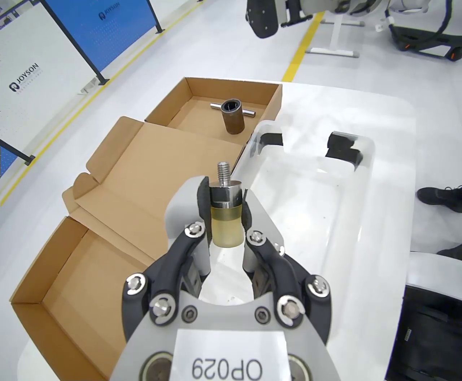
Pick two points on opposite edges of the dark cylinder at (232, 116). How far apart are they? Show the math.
Physical span ≈ 4.9 cm
Endpoints: (223, 118), (243, 115)
Apparent span = √((243 − 223)² + (118 − 115)²) = 20 px
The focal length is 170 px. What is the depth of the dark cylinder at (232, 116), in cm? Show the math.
Depth = focal length × physical span ÷ apparent span = 170 × 4.9 ÷ 20 = 41.7 cm
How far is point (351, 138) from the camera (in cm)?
27.9
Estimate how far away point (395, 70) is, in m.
1.354
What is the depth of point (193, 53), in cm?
222.4
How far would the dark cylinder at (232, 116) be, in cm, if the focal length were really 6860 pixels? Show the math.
Depth = focal length × physical span ÷ apparent span = 6860 × 4.9 ÷ 20 = 1680.7 cm
